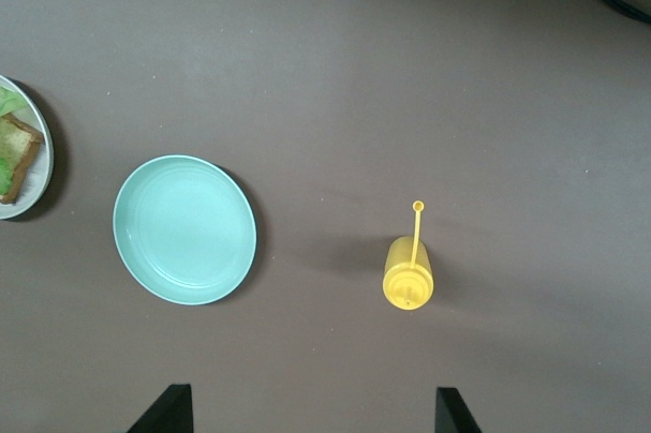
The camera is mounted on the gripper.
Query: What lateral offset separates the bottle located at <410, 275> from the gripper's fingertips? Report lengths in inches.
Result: right by 2.8 inches
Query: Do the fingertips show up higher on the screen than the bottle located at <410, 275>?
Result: no
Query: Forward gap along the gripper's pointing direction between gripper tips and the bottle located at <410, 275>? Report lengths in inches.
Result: 8.5 inches
